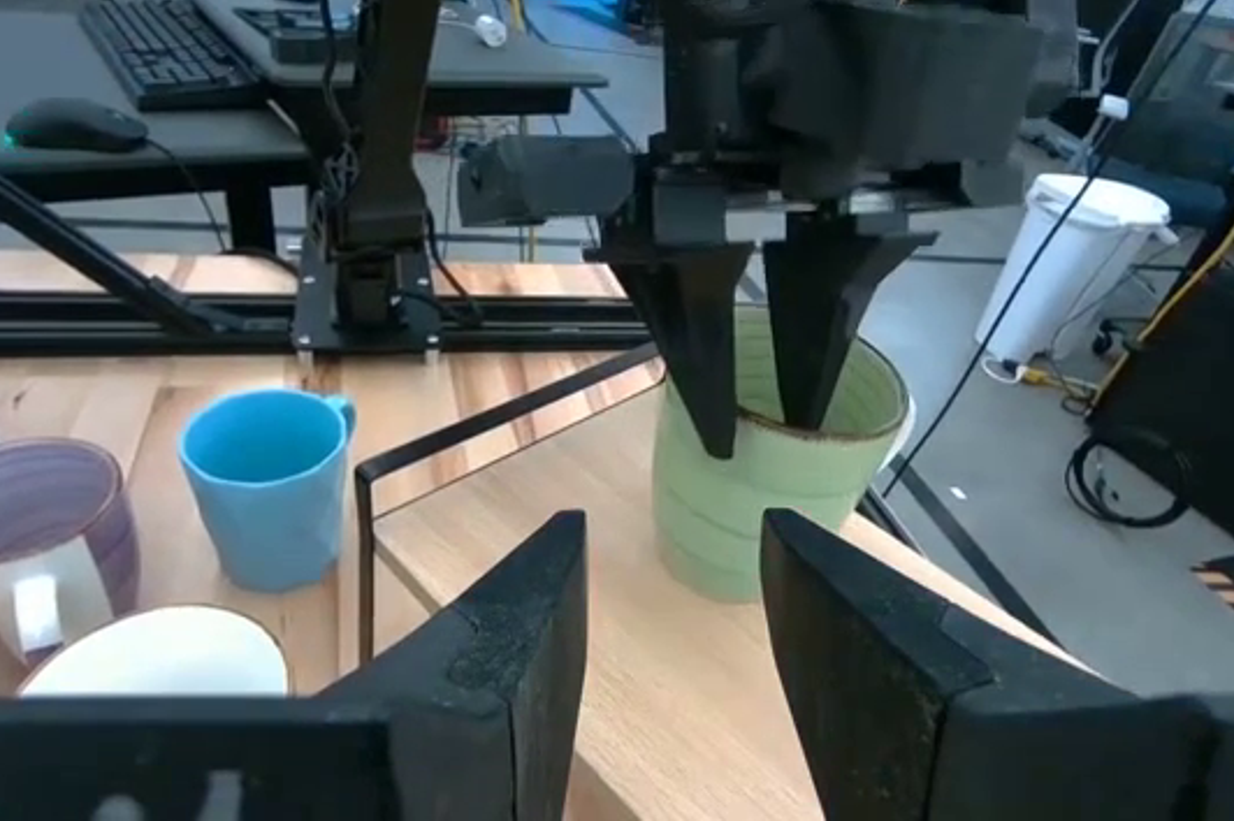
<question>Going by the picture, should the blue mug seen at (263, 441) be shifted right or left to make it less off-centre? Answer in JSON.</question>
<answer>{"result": "right"}</answer>
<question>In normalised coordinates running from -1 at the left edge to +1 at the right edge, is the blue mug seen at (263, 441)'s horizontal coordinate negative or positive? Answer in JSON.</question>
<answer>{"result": "negative"}</answer>
